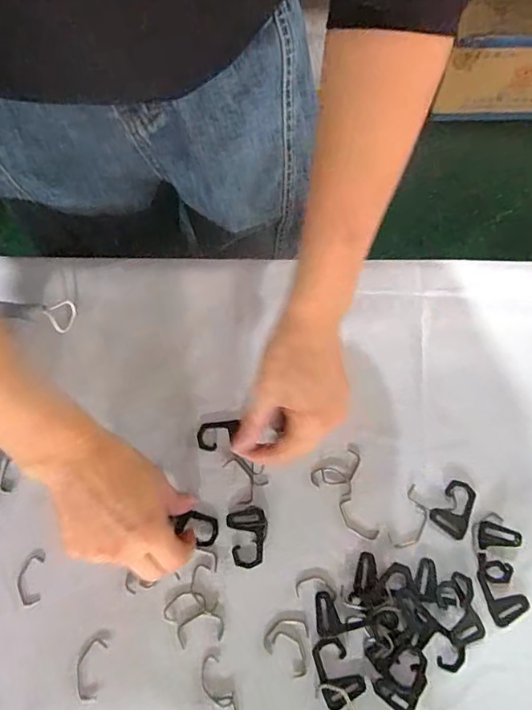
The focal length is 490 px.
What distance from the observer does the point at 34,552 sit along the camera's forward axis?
0.38 meters

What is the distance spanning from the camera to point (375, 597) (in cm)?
36.8

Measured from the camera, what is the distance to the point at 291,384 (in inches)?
13.16

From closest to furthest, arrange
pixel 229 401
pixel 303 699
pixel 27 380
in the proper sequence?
pixel 27 380 → pixel 303 699 → pixel 229 401

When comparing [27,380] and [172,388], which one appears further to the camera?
[172,388]

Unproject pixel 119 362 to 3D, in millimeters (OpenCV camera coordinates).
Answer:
(-131, 7, 441)

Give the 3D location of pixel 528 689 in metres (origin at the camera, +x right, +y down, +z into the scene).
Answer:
(0.187, 0.238, 0.351)

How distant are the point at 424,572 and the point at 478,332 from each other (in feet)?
0.69

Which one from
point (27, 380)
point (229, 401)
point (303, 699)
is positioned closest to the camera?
point (27, 380)

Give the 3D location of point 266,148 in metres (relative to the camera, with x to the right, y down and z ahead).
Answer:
(0.000, -0.184, 0.439)

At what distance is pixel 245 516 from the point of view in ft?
1.28

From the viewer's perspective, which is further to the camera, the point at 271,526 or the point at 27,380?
the point at 271,526

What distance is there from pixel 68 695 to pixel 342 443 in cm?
26.9

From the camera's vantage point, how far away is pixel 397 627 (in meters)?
0.36

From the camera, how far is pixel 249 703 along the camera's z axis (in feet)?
1.14

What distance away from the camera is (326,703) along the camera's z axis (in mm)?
347

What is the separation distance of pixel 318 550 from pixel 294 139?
355 mm

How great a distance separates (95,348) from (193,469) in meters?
0.14

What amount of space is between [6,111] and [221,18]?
7.05 inches

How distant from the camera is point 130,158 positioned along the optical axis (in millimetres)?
439

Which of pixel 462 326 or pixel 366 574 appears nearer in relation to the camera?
pixel 366 574

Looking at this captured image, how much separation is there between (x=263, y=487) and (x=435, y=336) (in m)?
0.20

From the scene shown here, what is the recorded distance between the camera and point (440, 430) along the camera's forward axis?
1.359 ft
